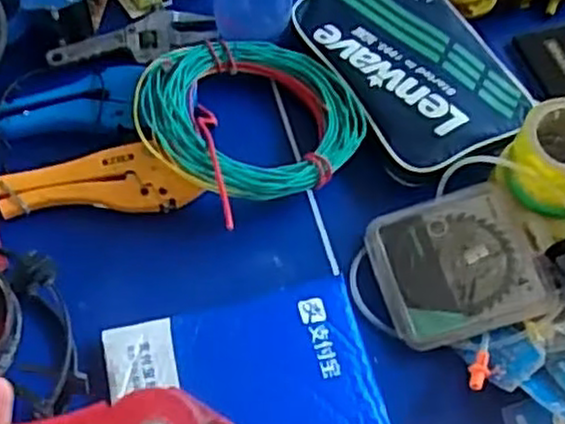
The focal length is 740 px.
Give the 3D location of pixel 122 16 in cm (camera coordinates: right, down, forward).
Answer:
(-19.6, -23.9, 89.6)

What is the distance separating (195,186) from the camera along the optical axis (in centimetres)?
75.3

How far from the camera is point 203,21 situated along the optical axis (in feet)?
2.95

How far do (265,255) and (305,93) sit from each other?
19.9cm

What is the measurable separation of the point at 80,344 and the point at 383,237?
0.31m

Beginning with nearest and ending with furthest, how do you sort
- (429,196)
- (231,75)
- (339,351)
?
(339,351) → (429,196) → (231,75)

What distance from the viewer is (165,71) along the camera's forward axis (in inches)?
30.11

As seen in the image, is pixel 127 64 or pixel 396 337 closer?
pixel 396 337

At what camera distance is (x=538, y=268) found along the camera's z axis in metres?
0.70

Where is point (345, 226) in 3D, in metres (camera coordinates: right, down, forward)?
(0.064, 0.015, 0.759)

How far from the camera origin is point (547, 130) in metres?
0.77

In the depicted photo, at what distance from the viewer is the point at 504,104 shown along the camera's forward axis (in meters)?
0.81

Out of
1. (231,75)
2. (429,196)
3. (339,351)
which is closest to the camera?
(339,351)

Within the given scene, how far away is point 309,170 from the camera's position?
0.74 m

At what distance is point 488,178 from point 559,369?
0.650 ft

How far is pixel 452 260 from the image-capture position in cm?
72.2

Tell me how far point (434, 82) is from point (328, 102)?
116 millimetres

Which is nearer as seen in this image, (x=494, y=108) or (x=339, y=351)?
(x=339, y=351)

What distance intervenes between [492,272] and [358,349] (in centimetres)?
15.3

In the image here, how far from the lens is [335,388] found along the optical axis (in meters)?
0.64

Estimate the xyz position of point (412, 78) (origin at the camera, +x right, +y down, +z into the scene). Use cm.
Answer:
(14.2, -14.6, 81.4)

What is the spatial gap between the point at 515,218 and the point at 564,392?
0.17 metres
